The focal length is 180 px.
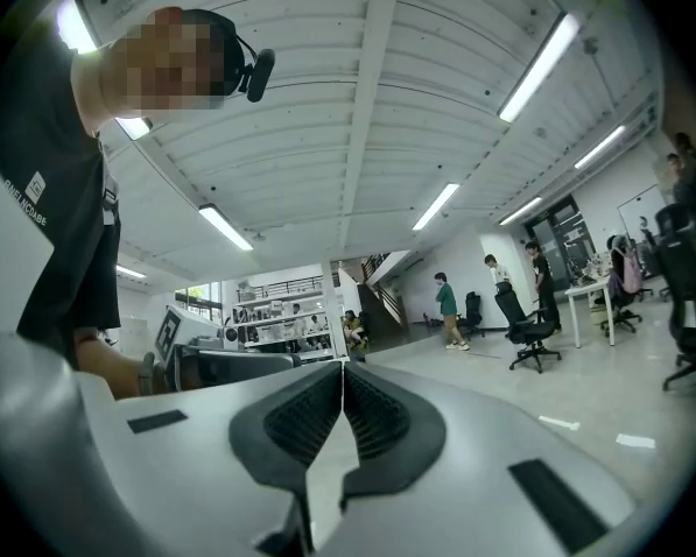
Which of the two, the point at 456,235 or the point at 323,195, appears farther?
the point at 456,235

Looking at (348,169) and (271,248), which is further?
(271,248)

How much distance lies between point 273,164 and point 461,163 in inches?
99.70

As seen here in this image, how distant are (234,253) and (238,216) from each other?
4.102ft

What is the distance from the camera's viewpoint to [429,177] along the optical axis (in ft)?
7.533

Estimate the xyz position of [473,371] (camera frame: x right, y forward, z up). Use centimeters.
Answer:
(180.7, 204.6, -133.3)

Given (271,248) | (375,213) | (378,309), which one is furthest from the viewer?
(378,309)

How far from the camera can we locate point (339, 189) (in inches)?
90.23

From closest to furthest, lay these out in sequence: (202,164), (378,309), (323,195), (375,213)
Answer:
(202,164) → (323,195) → (375,213) → (378,309)

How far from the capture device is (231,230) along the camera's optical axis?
197.8cm

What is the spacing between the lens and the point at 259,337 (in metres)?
3.017

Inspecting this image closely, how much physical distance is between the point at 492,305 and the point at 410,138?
3.938 meters

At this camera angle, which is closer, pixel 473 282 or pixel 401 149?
pixel 401 149

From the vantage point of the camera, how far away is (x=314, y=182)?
2067mm

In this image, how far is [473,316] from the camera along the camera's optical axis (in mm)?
3745

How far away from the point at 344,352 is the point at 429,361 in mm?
1713

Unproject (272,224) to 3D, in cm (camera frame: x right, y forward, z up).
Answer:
(-123.8, 267.3, 88.7)

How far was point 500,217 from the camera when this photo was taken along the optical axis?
361.7 cm

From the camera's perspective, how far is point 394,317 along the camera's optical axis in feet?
18.271

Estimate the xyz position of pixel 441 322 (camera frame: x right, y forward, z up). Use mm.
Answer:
(2816, 4888, -1324)

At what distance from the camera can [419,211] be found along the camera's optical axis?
10.539 ft

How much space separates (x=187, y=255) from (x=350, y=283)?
4550mm

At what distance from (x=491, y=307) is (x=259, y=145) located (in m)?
5.153
